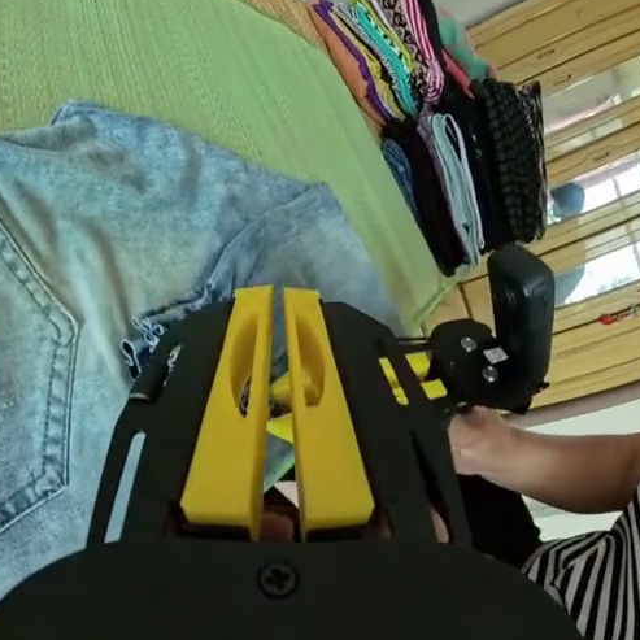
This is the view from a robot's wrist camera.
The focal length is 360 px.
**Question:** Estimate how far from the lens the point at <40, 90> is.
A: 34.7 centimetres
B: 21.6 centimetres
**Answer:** B

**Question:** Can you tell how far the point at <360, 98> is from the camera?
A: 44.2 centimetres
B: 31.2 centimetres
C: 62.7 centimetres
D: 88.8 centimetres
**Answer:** D

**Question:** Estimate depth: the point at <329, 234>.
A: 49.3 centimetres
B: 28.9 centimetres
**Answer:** A

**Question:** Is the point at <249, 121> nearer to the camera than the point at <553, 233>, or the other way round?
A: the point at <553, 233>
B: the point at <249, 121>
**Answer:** B

